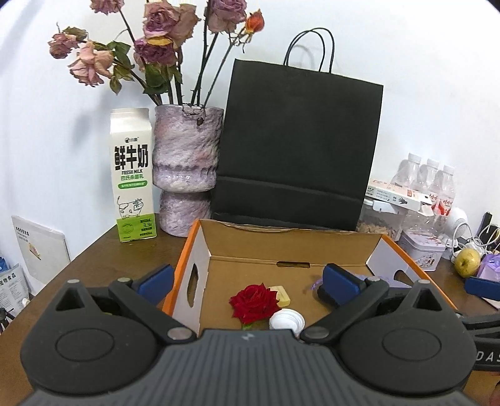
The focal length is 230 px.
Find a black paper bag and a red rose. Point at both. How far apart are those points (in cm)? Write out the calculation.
Black paper bag: pixel (299, 136), depth ≈ 35.2 cm
Red rose: pixel (254, 303), depth ≈ 24.9 cm
Difference across the image ≈ 23.4 cm
Depth difference = 35.2 − 24.9 = 10.3 cm
Total distance = √(difference across the image² + depth difference²) = √(23.4² + 10.3²) = 25.6 cm
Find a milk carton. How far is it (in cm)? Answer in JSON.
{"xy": [131, 126], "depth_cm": 32.9}
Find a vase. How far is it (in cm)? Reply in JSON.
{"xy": [186, 133], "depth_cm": 34.8}
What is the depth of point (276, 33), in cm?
38.1
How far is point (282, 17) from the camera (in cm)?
36.6
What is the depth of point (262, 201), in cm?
39.0
